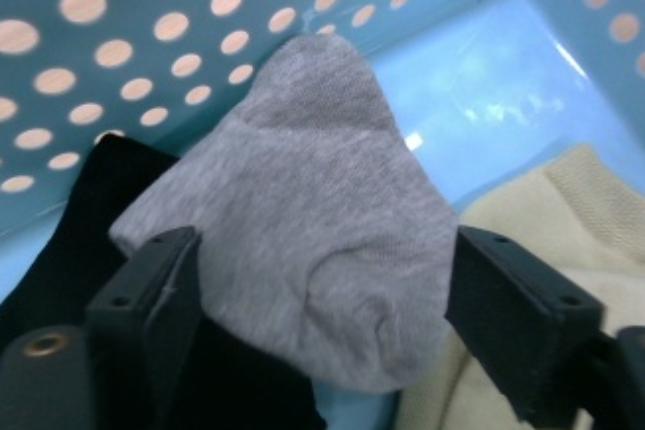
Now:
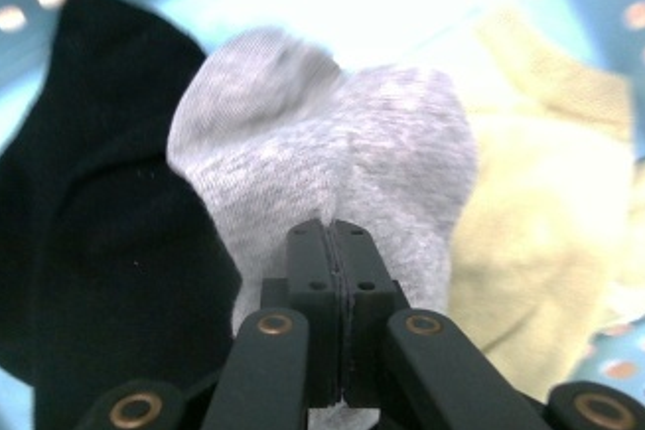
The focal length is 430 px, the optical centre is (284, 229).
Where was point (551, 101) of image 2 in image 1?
[643, 256]
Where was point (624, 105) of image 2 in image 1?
out of view
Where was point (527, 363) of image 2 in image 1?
out of view
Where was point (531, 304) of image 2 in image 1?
out of view
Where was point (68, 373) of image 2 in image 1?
out of view
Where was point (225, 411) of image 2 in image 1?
on the gripper
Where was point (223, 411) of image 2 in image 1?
on the gripper
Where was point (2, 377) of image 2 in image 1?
out of view
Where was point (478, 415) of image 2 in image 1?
on the gripper
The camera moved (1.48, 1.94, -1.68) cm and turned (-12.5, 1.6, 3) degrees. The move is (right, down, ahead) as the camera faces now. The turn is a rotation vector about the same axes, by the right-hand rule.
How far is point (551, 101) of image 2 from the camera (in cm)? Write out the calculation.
Same point in image 1: (643, 256)
Lens distortion: small
Without the rotation = (643, 256) rotated by (12.5, -1.6, -3) degrees = (627, 144)
Shift in x = 627 - 551 = 76 px
Pixels from centre = 627 - 284 = 343 px
Depth = (focal length × move right - pixels from centre × move ahead) / shift = (430 × 1.48 - 343 × (-1.68)) / 76 = (636.4 - (-576.24)) / 76 = 1212.64 / 76 = 16.0 cm
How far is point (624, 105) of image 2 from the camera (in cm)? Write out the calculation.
Same point in image 1: out of view, so can't triangulate
Depth by eye ≈ 15.7 cm
